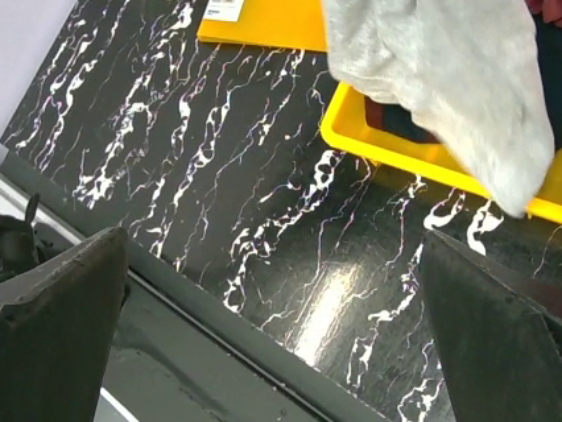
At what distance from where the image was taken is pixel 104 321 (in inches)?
5.24

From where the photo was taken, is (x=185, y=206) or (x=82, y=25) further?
(x=82, y=25)

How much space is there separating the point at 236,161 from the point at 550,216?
33.8cm

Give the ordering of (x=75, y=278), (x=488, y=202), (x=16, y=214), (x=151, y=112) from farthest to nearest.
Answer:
(x=16, y=214), (x=151, y=112), (x=488, y=202), (x=75, y=278)

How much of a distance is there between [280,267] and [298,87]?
0.676 feet

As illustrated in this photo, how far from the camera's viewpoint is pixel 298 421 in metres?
0.506

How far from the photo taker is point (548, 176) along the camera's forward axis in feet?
1.485

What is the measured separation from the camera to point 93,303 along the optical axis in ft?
0.410

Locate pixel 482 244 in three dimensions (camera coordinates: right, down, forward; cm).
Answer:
(18.2, 3.0, 47.1)

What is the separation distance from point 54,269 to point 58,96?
0.745 meters

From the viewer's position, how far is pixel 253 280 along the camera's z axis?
1.845 ft

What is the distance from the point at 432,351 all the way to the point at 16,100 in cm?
73.0

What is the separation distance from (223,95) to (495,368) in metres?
0.573

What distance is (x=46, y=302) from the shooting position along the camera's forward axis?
0.328 feet

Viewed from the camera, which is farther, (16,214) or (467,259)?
(16,214)

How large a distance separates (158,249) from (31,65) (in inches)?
16.72

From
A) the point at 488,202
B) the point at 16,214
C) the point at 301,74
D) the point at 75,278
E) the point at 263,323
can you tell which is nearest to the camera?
the point at 75,278

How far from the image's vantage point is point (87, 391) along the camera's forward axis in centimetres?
12.3

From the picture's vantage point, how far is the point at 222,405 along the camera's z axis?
543 mm

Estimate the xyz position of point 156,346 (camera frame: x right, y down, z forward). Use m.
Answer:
(-0.141, 0.152, 0.594)

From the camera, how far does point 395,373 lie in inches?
18.92

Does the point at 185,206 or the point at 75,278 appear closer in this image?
the point at 75,278

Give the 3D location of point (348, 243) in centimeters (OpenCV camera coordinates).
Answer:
(6.8, 3.2, 52.5)
